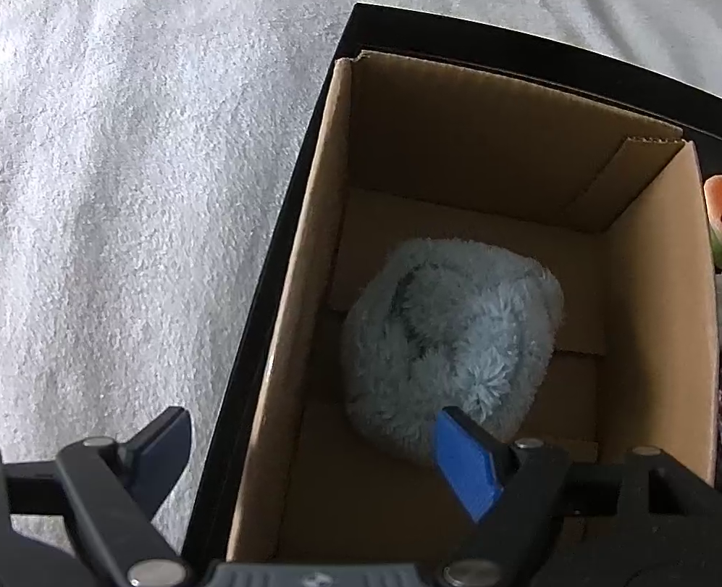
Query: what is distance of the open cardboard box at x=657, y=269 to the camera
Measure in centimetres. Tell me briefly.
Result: The open cardboard box at x=657, y=269 appears at a camera distance of 20.4 cm.
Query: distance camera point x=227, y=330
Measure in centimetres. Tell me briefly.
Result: Point x=227, y=330 sits 25.4 cm from the camera.
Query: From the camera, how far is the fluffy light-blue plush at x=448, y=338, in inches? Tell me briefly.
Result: In this image, the depth of the fluffy light-blue plush at x=448, y=338 is roughly 7.0 in.
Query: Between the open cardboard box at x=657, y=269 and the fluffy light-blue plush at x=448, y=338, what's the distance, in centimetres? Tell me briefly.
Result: Straight-line distance, the open cardboard box at x=657, y=269 to the fluffy light-blue plush at x=448, y=338: 10.4 cm.
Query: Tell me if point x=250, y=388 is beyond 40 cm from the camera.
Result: No
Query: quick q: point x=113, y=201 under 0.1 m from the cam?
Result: No
